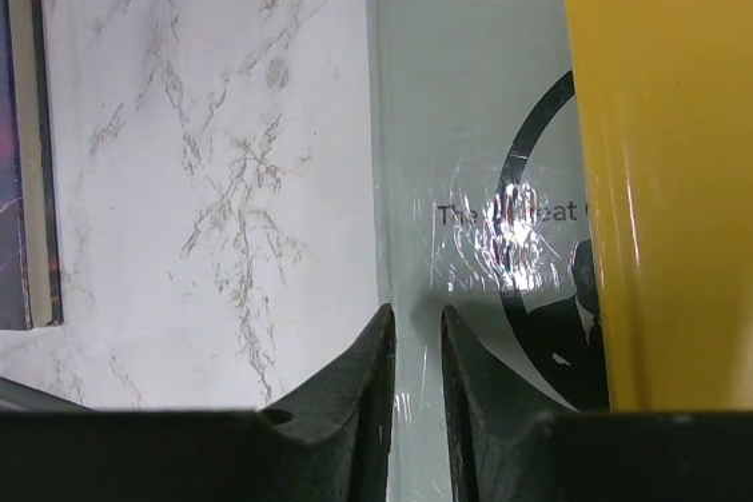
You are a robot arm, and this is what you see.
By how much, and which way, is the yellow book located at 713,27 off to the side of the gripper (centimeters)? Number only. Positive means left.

-6.0

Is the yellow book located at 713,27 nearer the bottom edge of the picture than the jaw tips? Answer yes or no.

No.

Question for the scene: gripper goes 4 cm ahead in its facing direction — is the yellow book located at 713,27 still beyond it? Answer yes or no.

No.

